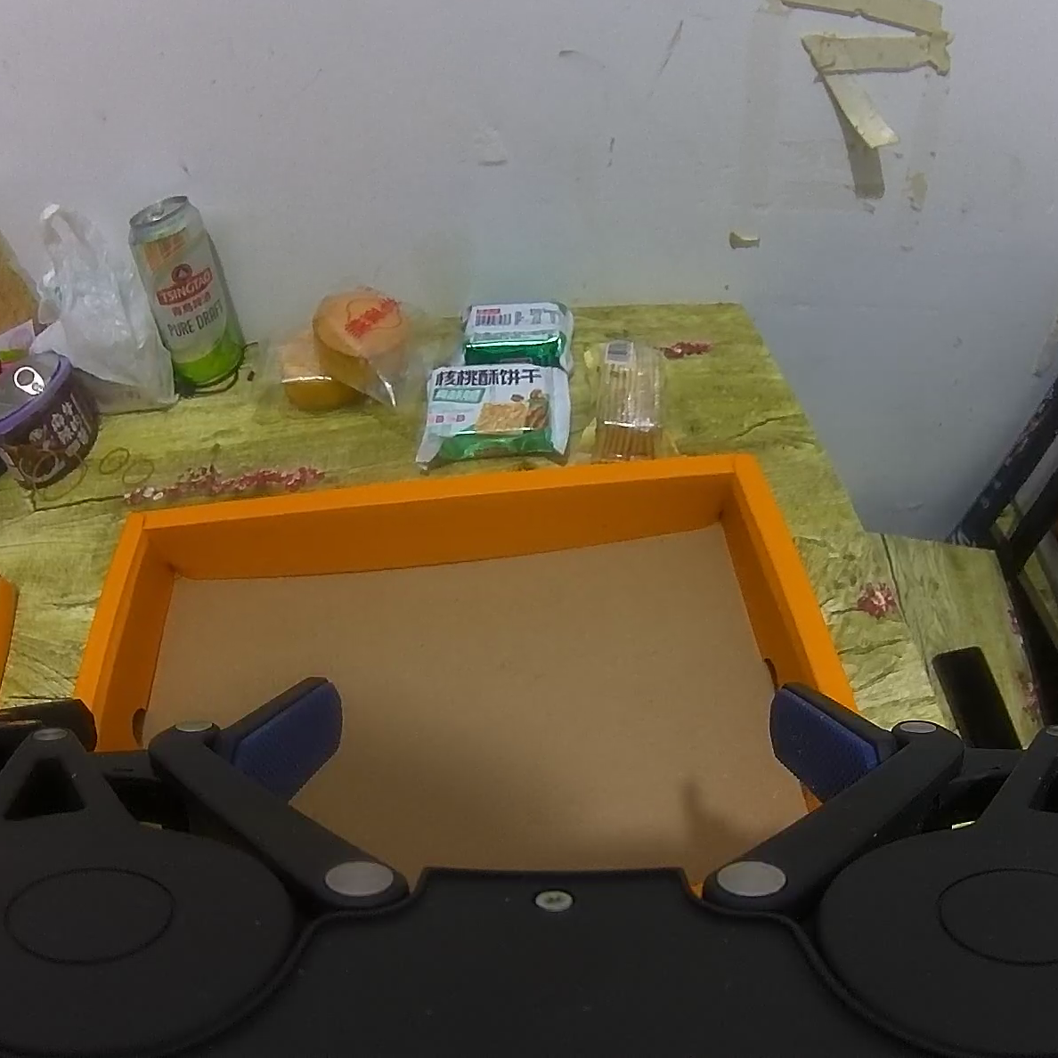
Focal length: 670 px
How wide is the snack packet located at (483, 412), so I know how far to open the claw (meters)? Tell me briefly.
The width of the snack packet located at (483, 412) is 0.10 m.

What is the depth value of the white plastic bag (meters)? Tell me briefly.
The white plastic bag has a depth from the camera of 0.43 m.

